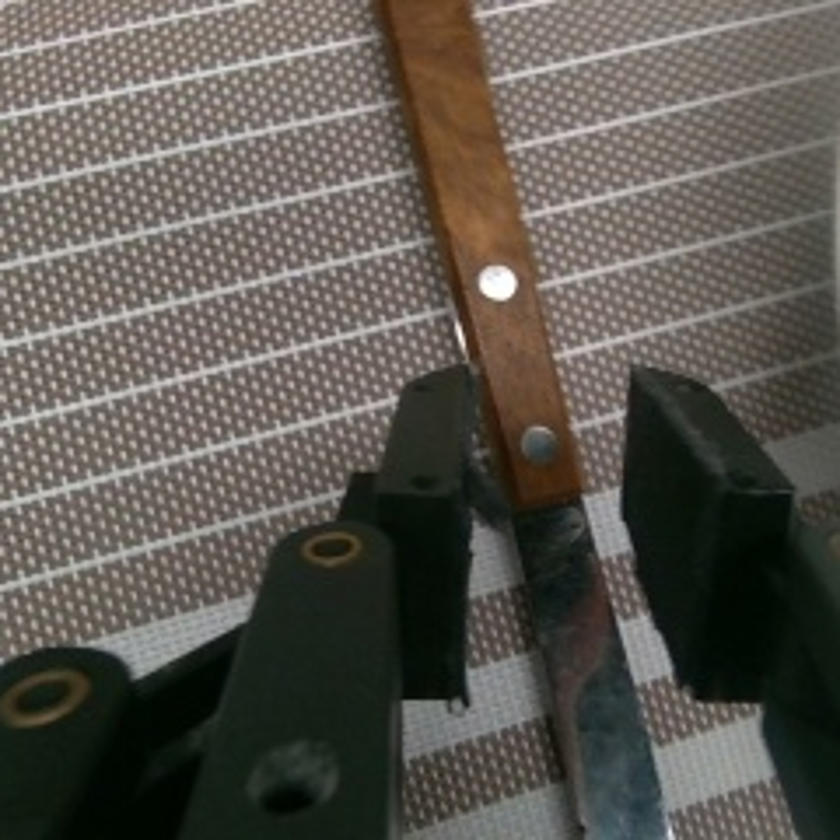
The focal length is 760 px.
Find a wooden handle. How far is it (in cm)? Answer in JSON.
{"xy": [512, 323], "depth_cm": 12.5}
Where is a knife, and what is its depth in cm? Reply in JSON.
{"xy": [603, 743], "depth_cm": 12.5}
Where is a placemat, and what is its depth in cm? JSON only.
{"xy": [180, 313], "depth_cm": 12.9}
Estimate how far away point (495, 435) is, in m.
0.127
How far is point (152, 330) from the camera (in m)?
0.128
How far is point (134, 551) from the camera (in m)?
0.125
